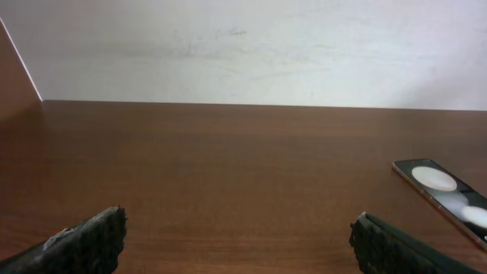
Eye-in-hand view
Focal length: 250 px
The TCP must translate sideways to align with the phone at [450, 194], by 286 mm right.
The z-distance from the camera to the phone at [450, 194] is 337 mm.
